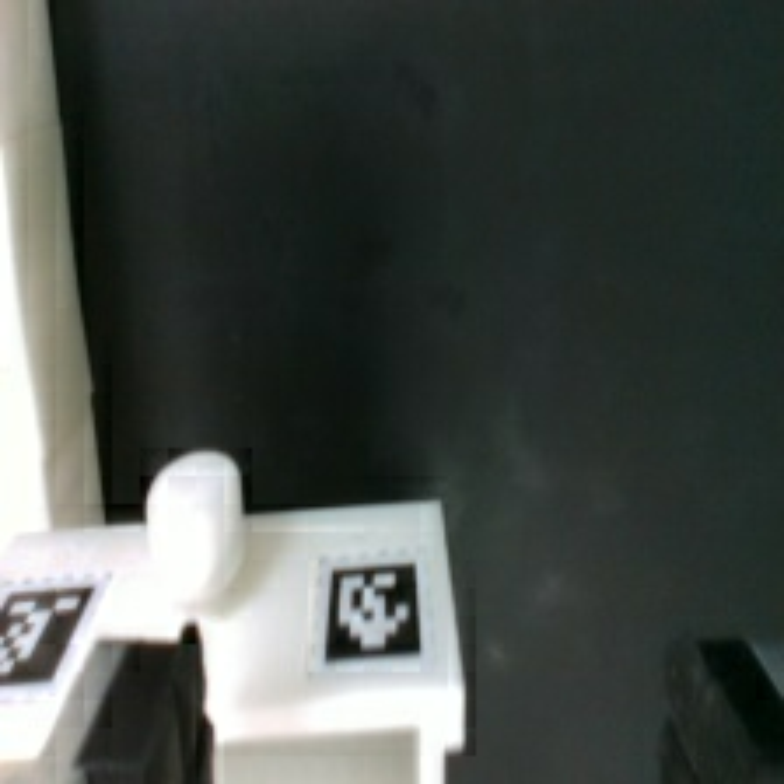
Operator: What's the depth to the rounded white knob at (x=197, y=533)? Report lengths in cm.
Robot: Estimated at 11.8 cm.
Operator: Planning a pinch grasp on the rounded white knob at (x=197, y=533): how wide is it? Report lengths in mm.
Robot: Around 20 mm across.
